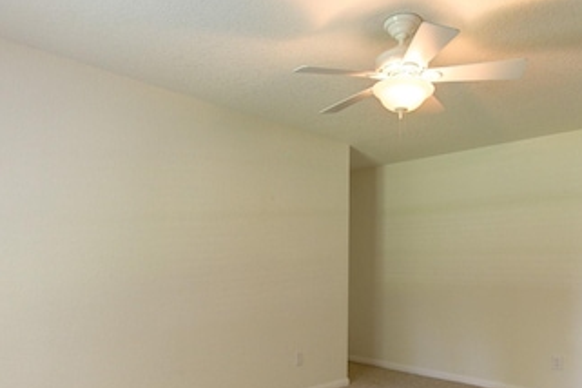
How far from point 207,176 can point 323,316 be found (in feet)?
5.54

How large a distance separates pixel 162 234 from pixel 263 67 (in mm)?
1234

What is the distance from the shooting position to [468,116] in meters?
3.82

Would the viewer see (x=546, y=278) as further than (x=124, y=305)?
Yes

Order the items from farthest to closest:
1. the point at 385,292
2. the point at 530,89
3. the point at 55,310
the point at 385,292 → the point at 530,89 → the point at 55,310

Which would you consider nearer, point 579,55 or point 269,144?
point 579,55

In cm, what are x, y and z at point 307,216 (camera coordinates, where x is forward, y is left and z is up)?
(428, -14, -22)

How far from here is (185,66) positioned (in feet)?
9.73

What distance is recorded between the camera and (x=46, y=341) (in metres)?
2.63

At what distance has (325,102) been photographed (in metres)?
3.53

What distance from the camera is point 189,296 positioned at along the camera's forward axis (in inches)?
131

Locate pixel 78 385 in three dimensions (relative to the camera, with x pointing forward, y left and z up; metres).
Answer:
(2.73, 1.23, -1.12)

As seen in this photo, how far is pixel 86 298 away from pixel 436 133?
3.01 metres

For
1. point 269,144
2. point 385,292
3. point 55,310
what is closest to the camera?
point 55,310

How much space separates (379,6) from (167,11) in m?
0.94

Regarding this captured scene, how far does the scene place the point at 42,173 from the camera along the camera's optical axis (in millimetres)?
2751

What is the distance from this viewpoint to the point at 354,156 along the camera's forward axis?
17.0 ft

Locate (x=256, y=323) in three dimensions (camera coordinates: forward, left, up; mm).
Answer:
(3748, 267, -1024)

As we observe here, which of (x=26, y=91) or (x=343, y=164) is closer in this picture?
(x=26, y=91)

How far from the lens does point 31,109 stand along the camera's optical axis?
2.75m

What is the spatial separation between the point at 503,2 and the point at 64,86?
7.50 feet

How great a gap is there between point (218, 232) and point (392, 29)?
1.86m

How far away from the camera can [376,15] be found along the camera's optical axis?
2.34 m
